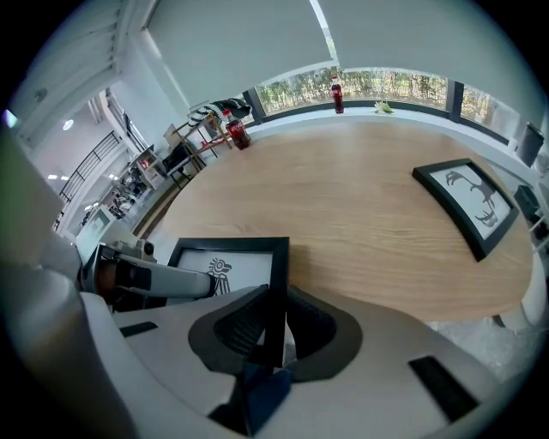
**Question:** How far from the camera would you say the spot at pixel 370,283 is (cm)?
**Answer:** 9.6cm.

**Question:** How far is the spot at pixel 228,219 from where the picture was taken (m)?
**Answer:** 0.219m.

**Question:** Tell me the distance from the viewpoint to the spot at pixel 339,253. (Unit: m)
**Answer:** 0.124m.

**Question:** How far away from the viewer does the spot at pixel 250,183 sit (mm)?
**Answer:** 271mm.

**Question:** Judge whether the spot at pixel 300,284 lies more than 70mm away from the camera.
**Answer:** Yep.

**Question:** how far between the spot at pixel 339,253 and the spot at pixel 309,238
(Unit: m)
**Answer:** 0.037m.

